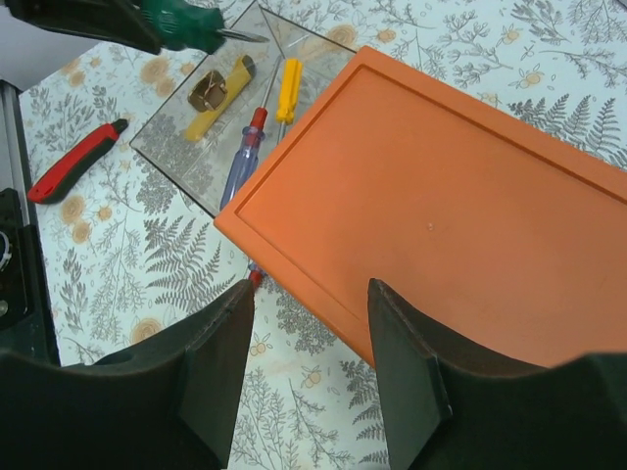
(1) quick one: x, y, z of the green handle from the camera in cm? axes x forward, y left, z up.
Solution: (24.9, 8.5, 14.0)
